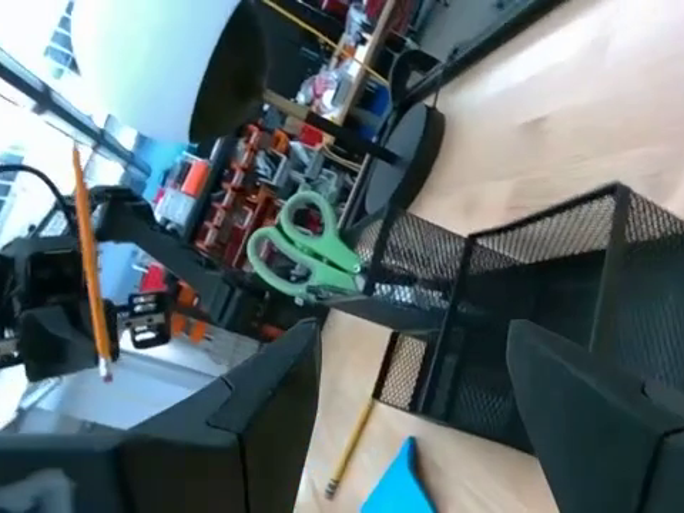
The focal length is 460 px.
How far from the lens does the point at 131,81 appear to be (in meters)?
0.479

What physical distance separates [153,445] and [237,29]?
1.635 ft

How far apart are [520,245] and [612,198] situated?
0.073 meters

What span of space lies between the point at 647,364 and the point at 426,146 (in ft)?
1.291

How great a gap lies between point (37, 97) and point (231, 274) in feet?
9.544

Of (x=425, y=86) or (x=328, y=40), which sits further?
(x=328, y=40)

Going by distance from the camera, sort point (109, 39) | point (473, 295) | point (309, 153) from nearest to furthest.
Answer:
1. point (473, 295)
2. point (109, 39)
3. point (309, 153)

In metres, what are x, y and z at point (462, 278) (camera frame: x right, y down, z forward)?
(0.066, 0.012, 0.250)

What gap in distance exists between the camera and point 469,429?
22.8 cm

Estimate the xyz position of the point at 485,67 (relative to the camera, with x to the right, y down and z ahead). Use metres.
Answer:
(0.153, -0.201, 0.484)

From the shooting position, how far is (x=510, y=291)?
25.9 cm

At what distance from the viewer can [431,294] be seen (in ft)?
0.832

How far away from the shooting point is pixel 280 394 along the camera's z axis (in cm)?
7.2

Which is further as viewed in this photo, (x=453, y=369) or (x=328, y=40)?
(x=328, y=40)

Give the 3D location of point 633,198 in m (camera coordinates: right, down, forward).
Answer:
(0.106, -0.021, 0.161)

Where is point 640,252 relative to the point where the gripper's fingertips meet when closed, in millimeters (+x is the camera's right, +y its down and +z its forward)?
(93, -21, 55)

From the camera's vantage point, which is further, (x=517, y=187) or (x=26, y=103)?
(x=26, y=103)

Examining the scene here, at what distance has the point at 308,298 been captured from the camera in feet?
1.070

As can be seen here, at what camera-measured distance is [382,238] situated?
24.4 cm

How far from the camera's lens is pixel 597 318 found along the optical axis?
150mm

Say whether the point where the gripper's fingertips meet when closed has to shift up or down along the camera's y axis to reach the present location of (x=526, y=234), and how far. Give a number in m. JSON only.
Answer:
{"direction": "up", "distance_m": 0.030}

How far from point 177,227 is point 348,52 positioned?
4.218 feet

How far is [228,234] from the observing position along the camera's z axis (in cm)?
230.4

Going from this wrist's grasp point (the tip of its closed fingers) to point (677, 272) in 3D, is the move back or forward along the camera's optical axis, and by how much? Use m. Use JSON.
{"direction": "forward", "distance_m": 0.057}

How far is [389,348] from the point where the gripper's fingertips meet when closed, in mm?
241

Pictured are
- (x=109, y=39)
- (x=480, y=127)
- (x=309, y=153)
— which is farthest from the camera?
(x=309, y=153)

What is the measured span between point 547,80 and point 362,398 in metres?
0.323
